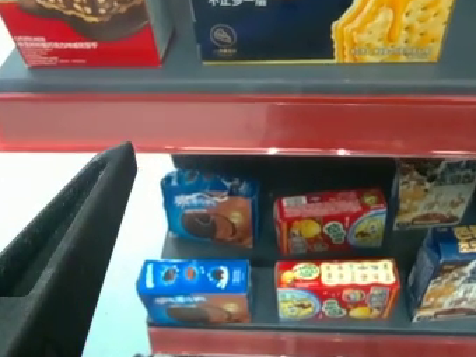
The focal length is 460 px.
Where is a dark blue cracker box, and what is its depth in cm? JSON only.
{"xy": [195, 293], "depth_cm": 51.2}
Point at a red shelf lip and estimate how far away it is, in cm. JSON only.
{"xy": [175, 122], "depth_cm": 28.6}
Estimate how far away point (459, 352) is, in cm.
57.0
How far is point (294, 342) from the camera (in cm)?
56.4
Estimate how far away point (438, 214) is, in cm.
63.8
